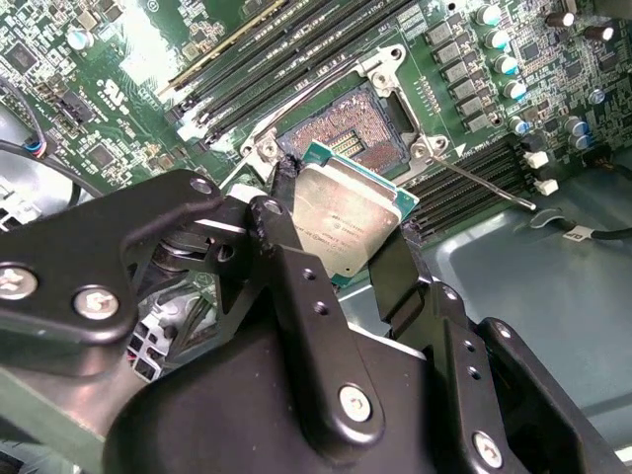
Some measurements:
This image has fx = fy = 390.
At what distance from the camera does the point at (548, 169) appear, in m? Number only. 0.212
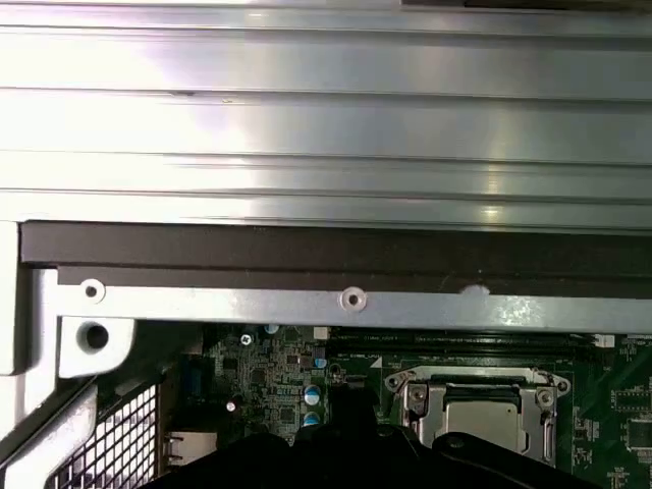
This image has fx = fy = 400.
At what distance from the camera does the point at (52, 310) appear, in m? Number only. 0.078
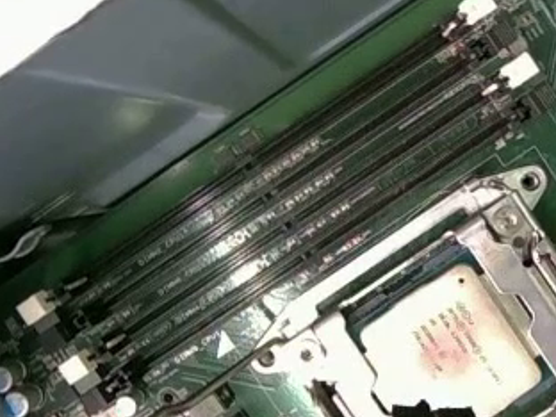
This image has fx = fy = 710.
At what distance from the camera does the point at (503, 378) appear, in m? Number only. 0.196
